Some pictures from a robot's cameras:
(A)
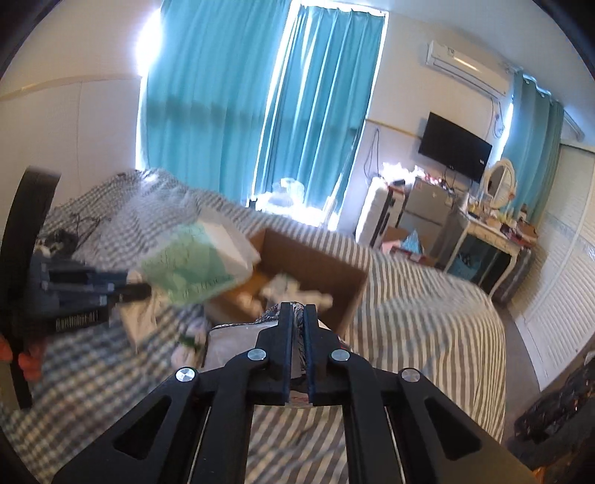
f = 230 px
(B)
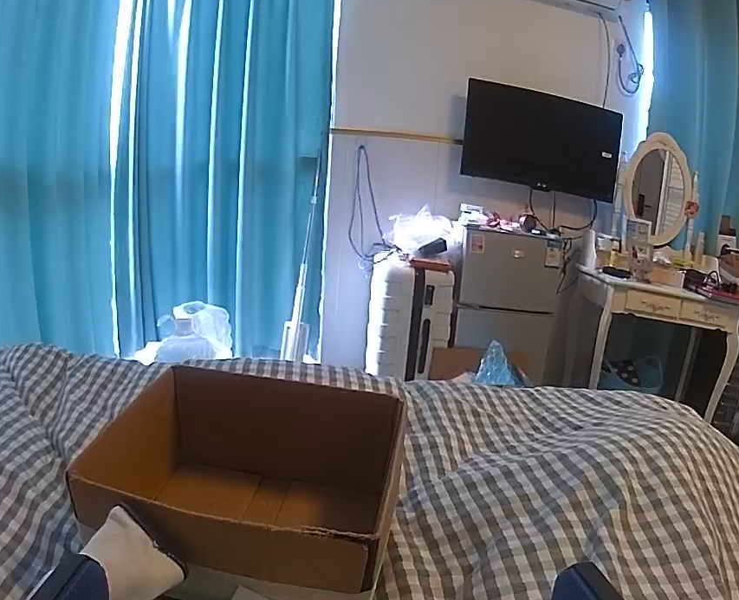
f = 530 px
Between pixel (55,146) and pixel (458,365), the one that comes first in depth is pixel (55,146).
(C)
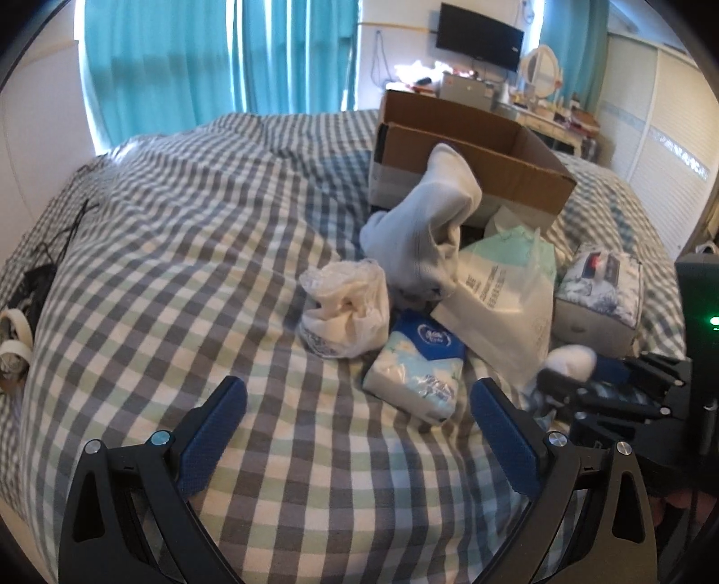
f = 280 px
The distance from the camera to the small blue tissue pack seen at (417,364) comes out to 0.5 ft.
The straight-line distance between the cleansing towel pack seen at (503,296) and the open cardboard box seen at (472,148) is 0.4 ft.
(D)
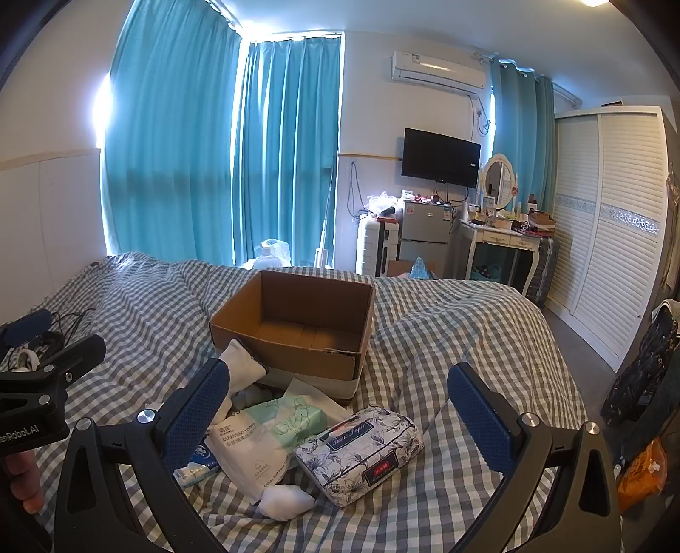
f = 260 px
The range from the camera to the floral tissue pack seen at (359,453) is 0.7 ft.
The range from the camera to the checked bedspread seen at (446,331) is 1.5 ft.
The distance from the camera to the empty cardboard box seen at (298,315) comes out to 1.7 ft.
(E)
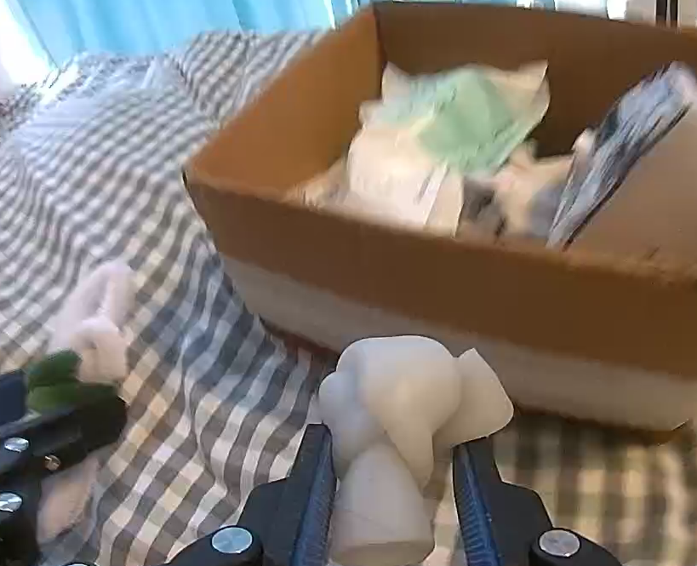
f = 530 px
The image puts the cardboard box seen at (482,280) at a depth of 0.5 ft.
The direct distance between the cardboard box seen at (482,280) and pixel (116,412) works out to 0.4 ft.
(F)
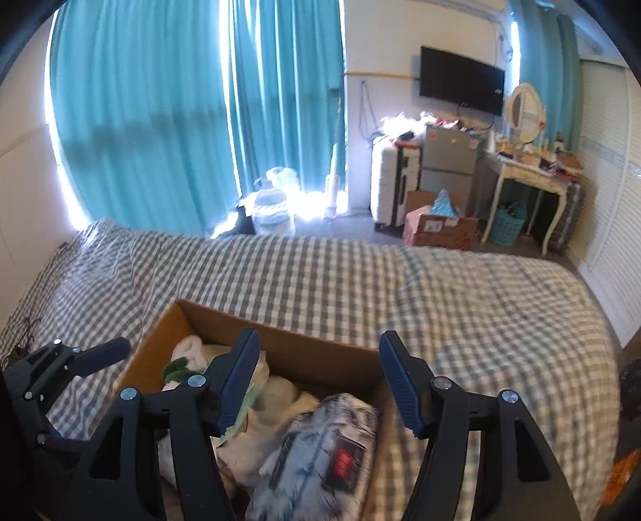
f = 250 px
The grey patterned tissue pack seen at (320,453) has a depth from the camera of 0.4 ft.
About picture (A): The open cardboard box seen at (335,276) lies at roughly 1.4 ft from the camera.
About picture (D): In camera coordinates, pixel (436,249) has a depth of 6.5 ft.
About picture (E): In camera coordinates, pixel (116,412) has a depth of 0.6 ft.
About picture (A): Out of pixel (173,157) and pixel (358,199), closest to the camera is pixel (173,157).
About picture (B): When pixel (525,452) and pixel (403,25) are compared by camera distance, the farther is pixel (403,25).
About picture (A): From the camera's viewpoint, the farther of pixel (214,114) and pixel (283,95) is pixel (283,95).
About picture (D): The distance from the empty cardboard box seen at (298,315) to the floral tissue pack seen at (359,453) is 1.1 ft.
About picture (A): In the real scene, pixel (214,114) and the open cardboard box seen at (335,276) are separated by 4.8 ft, point to point.
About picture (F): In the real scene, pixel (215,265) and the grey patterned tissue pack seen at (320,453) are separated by 1.2 ft, point to point.
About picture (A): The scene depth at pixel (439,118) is 4.9 ft.
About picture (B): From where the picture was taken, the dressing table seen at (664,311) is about 6.5 ft away.
